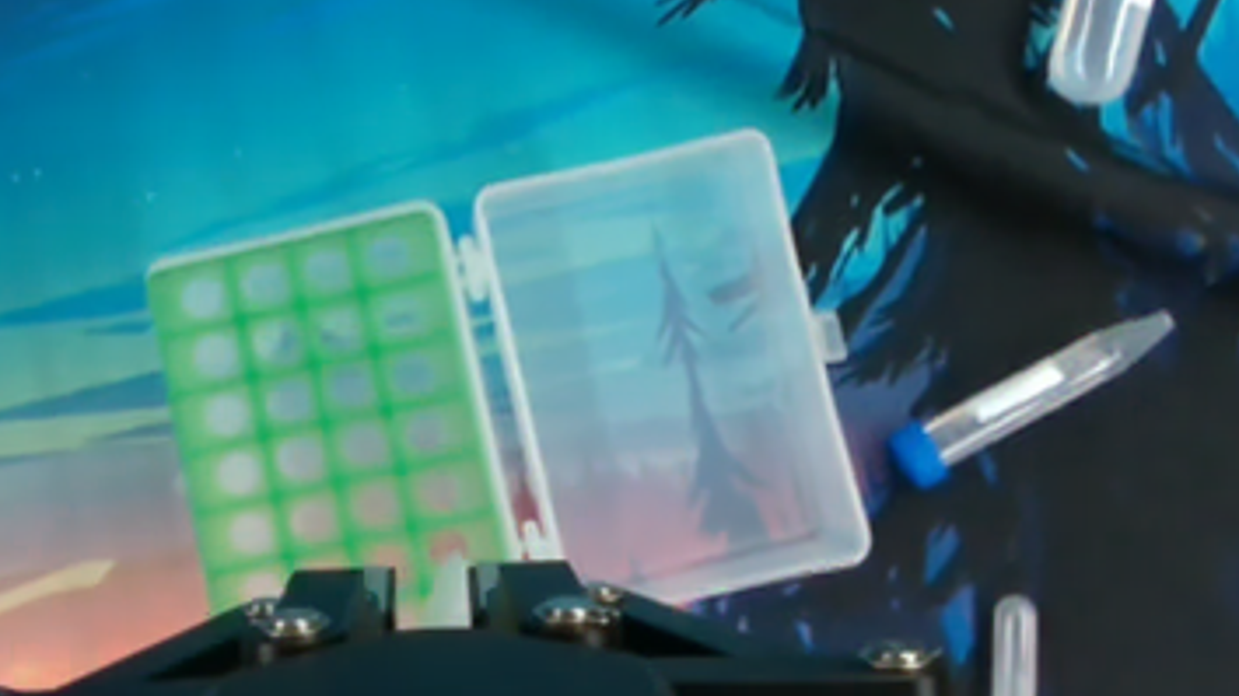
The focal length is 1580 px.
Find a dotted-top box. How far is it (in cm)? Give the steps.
Position in the image: (330, 410)
Opposite edges: (179, 454), (477, 390)
Apparent size = sqrt((477 - 179)^2 + (454 - 390)^2) = 305 px
True size ≈ 8.5 cm
Depth = focal length * true size / apparent size = 1580 * 8.5 / 305 = 44.0 cm
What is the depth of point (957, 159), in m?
0.555
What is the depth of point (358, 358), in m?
0.439
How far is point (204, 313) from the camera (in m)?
0.444
